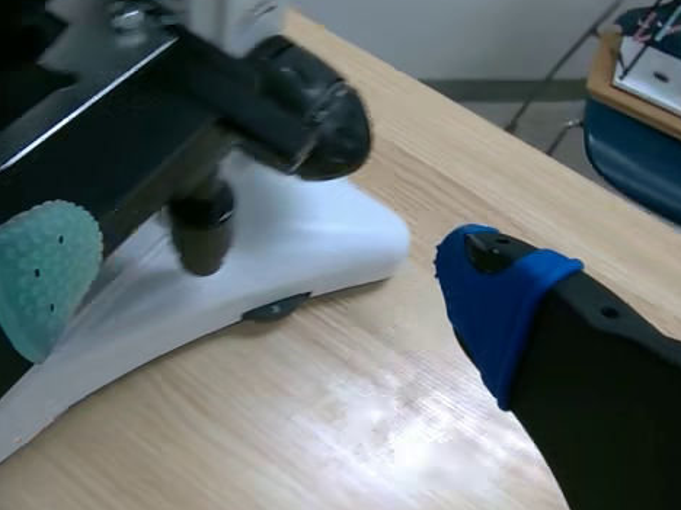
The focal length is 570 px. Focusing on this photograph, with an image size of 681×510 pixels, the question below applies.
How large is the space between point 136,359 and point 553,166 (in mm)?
346

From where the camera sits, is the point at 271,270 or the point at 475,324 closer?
the point at 475,324

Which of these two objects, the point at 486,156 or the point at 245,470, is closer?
the point at 245,470

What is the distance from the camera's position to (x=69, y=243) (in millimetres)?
111

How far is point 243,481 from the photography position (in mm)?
297

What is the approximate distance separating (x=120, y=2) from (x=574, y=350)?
0.178m

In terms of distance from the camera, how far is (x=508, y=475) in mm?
329

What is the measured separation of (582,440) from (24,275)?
98mm

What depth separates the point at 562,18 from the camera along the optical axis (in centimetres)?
129.0

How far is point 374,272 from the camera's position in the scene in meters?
0.348

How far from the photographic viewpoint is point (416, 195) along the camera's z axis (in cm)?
41.6

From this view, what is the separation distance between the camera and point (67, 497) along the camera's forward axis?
0.275 m

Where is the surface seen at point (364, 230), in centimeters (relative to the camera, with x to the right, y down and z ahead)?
(1.4, -1.5, 33.3)

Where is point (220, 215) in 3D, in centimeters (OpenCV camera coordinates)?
(-4.6, -1.5, 21.6)

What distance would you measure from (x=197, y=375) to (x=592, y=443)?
262 millimetres

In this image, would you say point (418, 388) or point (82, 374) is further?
point (418, 388)

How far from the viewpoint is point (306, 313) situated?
0.352 meters
